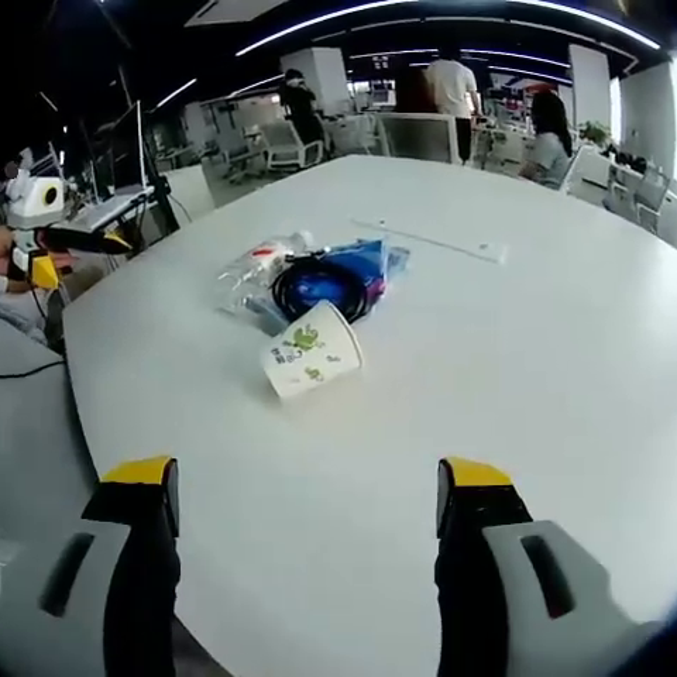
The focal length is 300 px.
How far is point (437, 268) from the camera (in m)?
0.39
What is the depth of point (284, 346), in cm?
25.6
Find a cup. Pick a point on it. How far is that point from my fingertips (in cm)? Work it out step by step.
Where the fingertips would meet: at (324, 451), depth ≈ 12.8 cm
Cup: at (318, 349), depth ≈ 25.2 cm
Ahead = object depth − fingertip depth = 25.2 − 12.8 = 12.4 cm
Right of the fingertips ≈ 0.4 cm
Down from the fingertips ≈ -3.9 cm
Total distance = √(ahead² + right² + down²) = √(12.4² + 0.4² + (-3.9)²) = 13.0 cm
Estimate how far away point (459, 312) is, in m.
0.32
